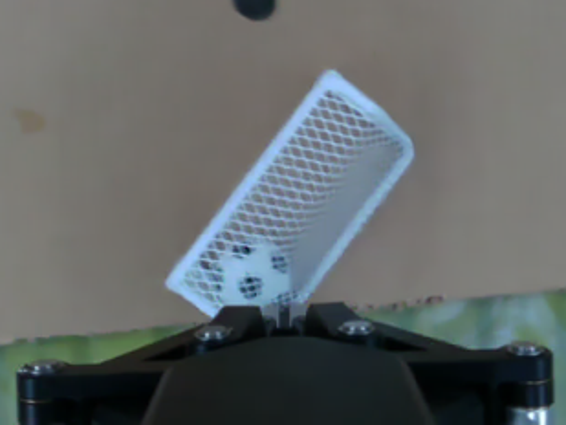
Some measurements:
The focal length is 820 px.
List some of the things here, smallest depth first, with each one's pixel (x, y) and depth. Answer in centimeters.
1. small soccer ball: [255, 273]; 37.2 cm
2. white mesh soccer goal: [321, 178]; 38.6 cm

